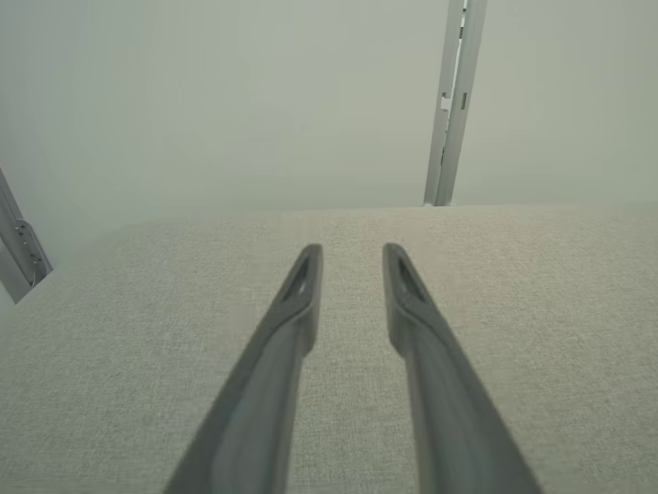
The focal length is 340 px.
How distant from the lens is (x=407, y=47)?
65.5 cm

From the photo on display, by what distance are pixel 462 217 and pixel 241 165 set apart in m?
0.512

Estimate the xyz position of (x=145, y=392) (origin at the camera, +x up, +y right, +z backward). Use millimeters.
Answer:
(-109, -137, -254)

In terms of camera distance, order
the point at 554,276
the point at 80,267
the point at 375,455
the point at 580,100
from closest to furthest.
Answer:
the point at 375,455 < the point at 554,276 < the point at 80,267 < the point at 580,100

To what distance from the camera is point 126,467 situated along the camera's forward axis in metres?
0.211

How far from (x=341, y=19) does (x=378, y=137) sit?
0.806ft

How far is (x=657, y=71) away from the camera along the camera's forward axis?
680 mm

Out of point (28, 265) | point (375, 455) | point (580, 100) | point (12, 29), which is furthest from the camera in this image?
point (28, 265)

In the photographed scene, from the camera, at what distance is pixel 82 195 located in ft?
2.591

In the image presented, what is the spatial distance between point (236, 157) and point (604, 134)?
34.49 inches

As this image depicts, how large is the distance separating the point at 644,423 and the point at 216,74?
0.794 m

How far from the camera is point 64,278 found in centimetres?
39.7

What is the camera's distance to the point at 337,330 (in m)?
0.293

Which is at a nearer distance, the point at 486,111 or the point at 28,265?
the point at 486,111

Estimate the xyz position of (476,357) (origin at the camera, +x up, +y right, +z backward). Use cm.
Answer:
(-8.8, 11.9, -26.6)

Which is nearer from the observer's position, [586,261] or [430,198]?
[586,261]

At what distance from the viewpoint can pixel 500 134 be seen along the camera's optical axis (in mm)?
757

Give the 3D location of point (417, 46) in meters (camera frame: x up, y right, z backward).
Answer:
(0.409, 0.183, -0.654)

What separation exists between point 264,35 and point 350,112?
0.744 ft

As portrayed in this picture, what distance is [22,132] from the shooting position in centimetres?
70.8

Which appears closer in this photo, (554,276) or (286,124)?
(554,276)

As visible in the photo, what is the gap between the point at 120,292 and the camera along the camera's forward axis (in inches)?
14.04

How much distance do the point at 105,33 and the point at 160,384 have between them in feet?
2.296
